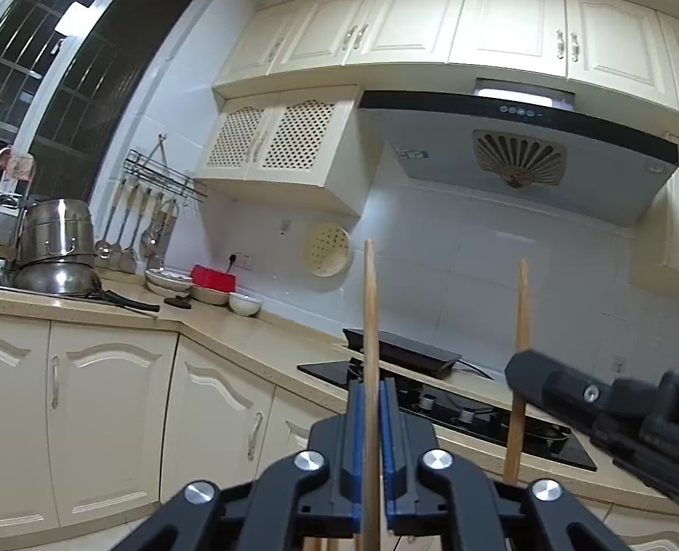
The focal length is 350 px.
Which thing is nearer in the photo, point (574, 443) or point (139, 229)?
point (574, 443)

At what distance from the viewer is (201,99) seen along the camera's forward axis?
1445 millimetres

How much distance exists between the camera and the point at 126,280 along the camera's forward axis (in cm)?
129.1

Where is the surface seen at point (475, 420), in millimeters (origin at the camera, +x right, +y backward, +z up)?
(327, -760, -349)

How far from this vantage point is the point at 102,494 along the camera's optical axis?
77.0 cm

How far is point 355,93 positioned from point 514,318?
0.99m

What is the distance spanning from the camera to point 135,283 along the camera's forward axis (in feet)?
4.42

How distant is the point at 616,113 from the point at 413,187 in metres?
0.83

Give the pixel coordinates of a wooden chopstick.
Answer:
(369, 309)

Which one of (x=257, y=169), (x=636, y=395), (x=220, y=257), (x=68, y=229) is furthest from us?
(x=220, y=257)

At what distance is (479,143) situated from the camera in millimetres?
938

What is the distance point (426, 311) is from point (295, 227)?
71.4 centimetres

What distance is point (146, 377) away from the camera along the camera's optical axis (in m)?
0.92

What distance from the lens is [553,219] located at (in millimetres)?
1094

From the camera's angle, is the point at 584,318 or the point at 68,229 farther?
the point at 584,318

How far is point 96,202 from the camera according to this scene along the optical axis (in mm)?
1194

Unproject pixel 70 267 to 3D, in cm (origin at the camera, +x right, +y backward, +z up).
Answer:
(-78.5, -81.0, 4.2)

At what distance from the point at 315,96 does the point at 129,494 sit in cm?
161.4
